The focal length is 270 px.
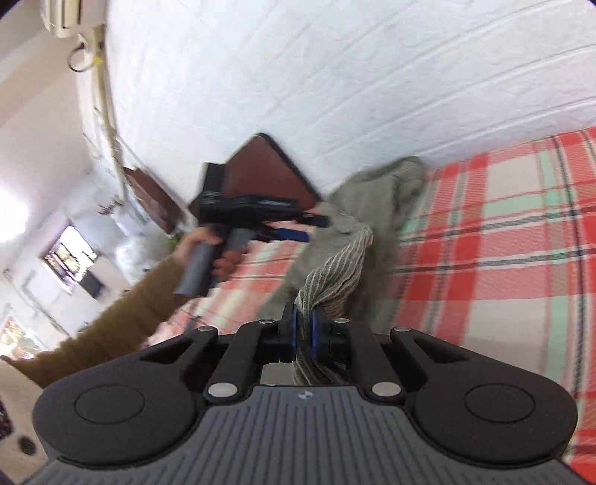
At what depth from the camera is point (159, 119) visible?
0.93m

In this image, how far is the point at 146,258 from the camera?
5.055 feet

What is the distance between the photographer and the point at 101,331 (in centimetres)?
33.5

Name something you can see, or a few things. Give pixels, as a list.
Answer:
- air conditioner (63, 14)
- window (70, 254)
- striped shirt (335, 265)

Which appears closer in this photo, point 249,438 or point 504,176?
point 249,438

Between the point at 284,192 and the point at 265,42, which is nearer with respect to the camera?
the point at 265,42

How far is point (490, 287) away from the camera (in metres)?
0.22

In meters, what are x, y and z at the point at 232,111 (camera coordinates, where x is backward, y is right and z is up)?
(-0.695, -0.202, 0.361)

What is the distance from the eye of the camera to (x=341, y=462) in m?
0.04

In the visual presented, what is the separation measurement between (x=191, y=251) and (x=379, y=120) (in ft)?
1.34

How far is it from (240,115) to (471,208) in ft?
2.04

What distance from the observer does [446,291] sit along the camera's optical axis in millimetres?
263

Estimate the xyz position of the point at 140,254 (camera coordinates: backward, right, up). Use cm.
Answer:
(-153.3, -104.0, -8.0)

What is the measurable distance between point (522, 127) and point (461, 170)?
5.54 inches

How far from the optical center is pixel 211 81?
0.64 m

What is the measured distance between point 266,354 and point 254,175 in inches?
31.82

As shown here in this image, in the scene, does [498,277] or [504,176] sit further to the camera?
[504,176]

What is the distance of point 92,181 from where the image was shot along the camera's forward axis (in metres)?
2.09
